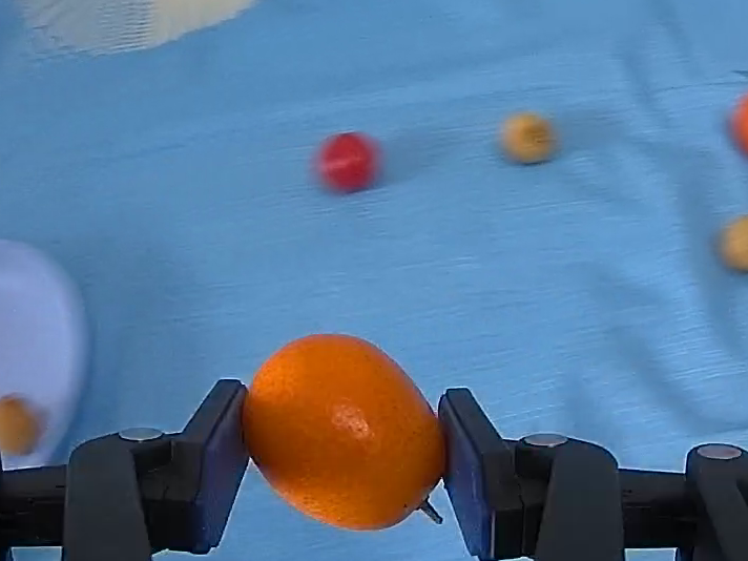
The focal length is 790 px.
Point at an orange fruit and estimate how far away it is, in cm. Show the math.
Location: (339, 427)
Opposite edges: (276, 352), (407, 515)
Size in the image = √((407 - 276)² + (515 - 352)²) = 209 px
True size ≈ 3.5 cm
Distance from the camera = focal length · true size / size in the image = 790 · 3.5 / 209 = 13.2 cm
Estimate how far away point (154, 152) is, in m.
0.456
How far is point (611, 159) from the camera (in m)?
0.381
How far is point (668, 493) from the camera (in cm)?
8.9
